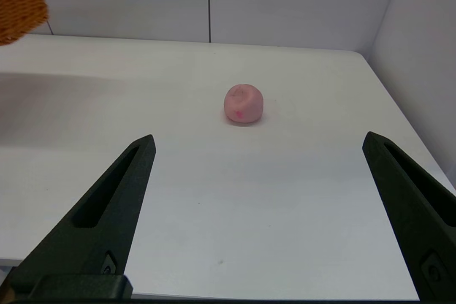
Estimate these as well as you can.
Prompt: What depth would a depth sensor at the camera report for the peach near <244, 103>, in inches? Digits only.
Response: 15.9

Prompt: How wide does the hand have to open to take the peach near <244, 103>, in inches? Digits only.
Response: 2.4

